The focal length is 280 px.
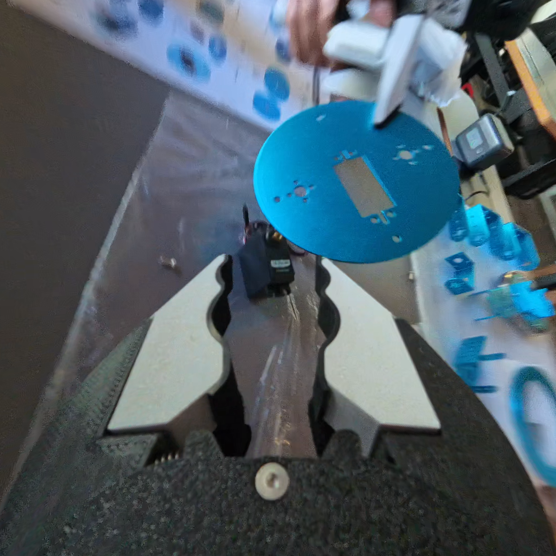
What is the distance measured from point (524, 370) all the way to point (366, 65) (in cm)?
35.5

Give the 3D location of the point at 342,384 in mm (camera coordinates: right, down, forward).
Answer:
(16, 27, 70)

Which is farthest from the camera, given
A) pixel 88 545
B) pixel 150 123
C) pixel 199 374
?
pixel 150 123

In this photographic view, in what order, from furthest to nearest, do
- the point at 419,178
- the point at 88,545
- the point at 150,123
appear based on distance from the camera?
the point at 150,123 > the point at 419,178 > the point at 88,545

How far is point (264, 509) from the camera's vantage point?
4.5cm

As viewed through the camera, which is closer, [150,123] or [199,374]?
[199,374]

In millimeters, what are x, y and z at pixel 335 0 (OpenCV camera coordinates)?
(41, -200, 212)

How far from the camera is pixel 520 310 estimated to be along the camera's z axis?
0.372 metres

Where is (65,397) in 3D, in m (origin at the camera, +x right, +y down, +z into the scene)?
(-0.110, 0.062, 0.141)

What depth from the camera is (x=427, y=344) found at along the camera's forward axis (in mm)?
82

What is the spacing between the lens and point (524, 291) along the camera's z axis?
38.5 centimetres

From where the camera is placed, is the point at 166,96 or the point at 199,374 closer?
the point at 199,374

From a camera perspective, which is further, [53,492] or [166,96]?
[166,96]

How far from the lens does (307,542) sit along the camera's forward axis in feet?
0.134

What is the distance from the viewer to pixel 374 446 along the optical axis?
0.207 feet

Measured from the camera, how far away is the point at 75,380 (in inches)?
5.75

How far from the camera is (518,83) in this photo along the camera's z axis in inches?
55.68

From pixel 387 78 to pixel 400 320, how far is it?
0.542ft

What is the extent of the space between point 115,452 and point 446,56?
25.89 inches

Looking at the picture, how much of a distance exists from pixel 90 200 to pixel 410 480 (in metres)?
0.215

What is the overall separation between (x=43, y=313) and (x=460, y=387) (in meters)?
0.191

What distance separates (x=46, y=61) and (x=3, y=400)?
22.2 cm

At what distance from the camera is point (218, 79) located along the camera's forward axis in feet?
0.915
